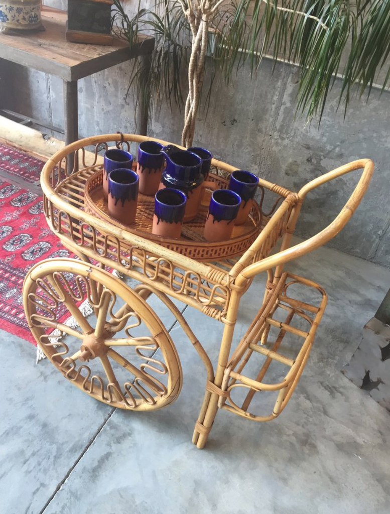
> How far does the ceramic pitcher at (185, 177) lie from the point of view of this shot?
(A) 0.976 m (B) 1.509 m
B
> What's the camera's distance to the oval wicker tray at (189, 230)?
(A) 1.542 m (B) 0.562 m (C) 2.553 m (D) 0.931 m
A
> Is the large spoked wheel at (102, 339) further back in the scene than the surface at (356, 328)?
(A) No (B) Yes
A
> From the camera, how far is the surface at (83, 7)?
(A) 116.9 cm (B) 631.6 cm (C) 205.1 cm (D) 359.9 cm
C
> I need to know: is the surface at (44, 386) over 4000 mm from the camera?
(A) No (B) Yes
A
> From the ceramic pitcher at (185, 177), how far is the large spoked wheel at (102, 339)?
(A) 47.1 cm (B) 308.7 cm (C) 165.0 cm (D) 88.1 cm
A
